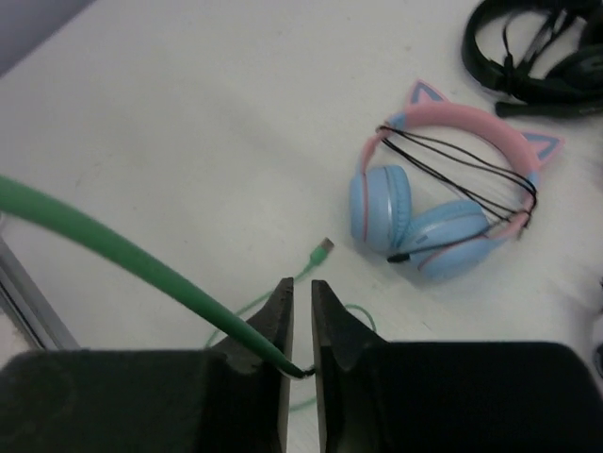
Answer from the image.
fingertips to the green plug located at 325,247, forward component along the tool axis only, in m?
0.173 meters.

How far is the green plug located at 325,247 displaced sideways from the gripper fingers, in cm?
2.4 centimeters right.

